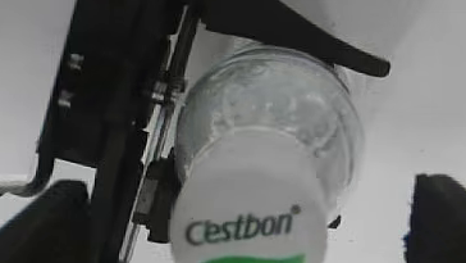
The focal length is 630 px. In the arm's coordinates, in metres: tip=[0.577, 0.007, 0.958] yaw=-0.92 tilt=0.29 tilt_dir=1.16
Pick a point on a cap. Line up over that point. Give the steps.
Cap: pixel (249, 243)
Where the gripper would land: (251, 225)
Error right in the picture ≈ -0.001 m
Error up in the picture ≈ -0.003 m
Picture right, in the arm's axes = (cos(yaw), sin(yaw)) = (cos(-0.92), sin(-0.92)) = (0.606, -0.796)
Picture up, in the arm's axes = (-sin(yaw), cos(yaw)) = (0.796, 0.606)
Move = error right × picture right + error up × picture up = -0.001 × (0.606, -0.796) + (-0.003) × (0.796, 0.606) = (-0.003, -0.001) m
Goal = tip + move = (0.577, 0.007) + (-0.003, -0.001) = (0.574, 0.006) m
Length of the move = √((-0.003)² + (-0.001)²) = 0.003 m
Lined up already (within 0.02 m)? 0.003 < 0.02, so yes
